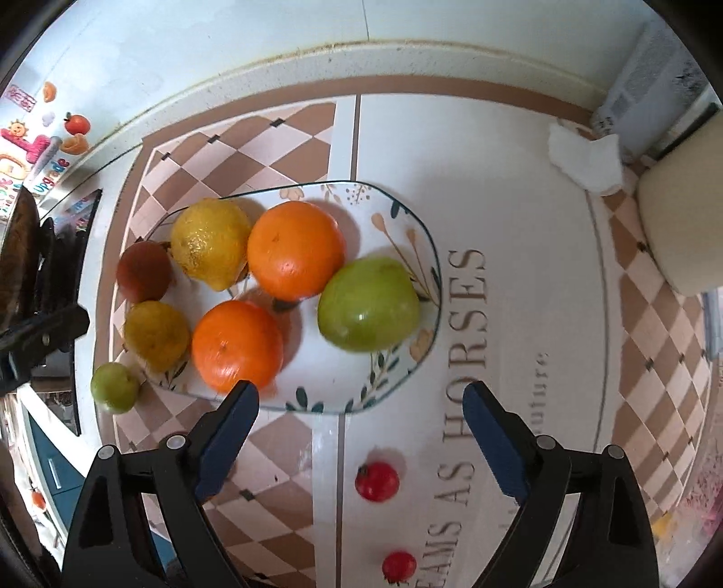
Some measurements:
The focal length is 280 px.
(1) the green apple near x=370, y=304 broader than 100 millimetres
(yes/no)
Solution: No
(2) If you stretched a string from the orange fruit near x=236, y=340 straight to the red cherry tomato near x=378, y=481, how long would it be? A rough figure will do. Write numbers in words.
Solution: One hundred thirty-two millimetres
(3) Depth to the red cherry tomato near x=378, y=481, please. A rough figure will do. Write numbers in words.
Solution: One hundred sixty-four millimetres
